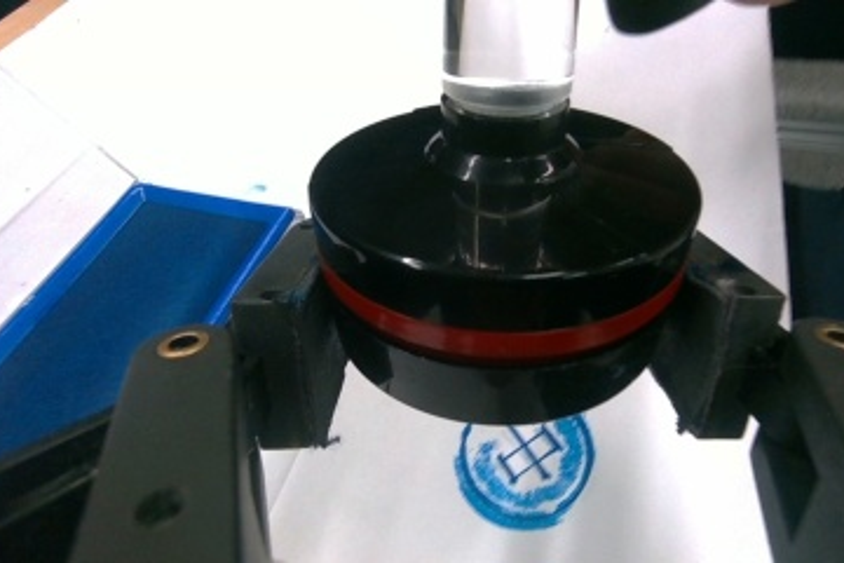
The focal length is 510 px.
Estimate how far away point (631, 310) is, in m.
0.068
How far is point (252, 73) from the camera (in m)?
0.304
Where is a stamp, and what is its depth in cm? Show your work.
Pixel: (521, 463)
Edges: (461, 481), (590, 469)
Span in pixels = √((590 − 461)² + (481 − 469)²) = 130 px
Real span ≈ 3.8 cm
Distance = focal length × real span / span in pixels = 510 × 3.8 / 130 = 14.9 cm
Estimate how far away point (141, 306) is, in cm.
19.0
